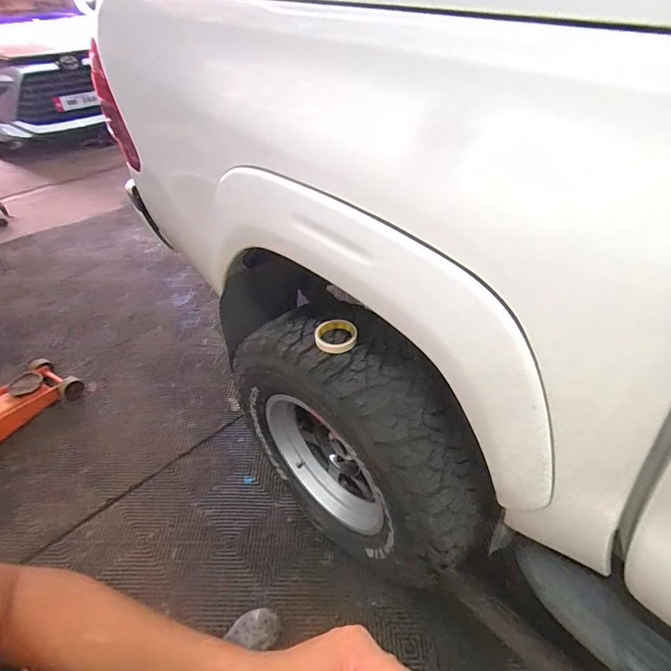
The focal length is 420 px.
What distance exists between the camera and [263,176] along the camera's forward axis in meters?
0.79

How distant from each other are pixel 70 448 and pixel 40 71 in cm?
196.3

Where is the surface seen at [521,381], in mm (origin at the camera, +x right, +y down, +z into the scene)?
(266, 66, 609)

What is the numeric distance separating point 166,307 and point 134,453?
83.2 cm

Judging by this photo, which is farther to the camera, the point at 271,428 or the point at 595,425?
the point at 271,428

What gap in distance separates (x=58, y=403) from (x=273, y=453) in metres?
0.95

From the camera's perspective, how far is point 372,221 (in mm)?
665

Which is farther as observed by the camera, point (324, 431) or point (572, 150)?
point (324, 431)

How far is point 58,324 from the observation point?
1.92 meters

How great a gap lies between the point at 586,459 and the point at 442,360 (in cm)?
25.5

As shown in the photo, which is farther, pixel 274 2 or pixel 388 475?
pixel 388 475

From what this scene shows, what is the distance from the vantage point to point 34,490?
4.619 feet

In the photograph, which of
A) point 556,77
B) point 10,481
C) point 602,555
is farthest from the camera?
point 10,481

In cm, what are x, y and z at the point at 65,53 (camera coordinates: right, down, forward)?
(-135.1, -141.5, 213.0)

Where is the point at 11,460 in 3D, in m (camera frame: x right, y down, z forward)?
(-1.124, 0.432, 1.473)

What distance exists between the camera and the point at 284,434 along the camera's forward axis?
1.32 meters

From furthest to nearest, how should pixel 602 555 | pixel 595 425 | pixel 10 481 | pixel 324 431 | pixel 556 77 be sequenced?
pixel 10 481 > pixel 324 431 > pixel 602 555 > pixel 595 425 > pixel 556 77

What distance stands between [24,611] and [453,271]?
1.900 feet

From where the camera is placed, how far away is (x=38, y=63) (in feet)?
6.89

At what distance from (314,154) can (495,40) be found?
849mm

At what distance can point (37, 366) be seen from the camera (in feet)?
5.48

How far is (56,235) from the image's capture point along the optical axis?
2.25 metres

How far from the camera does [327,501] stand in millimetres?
1271
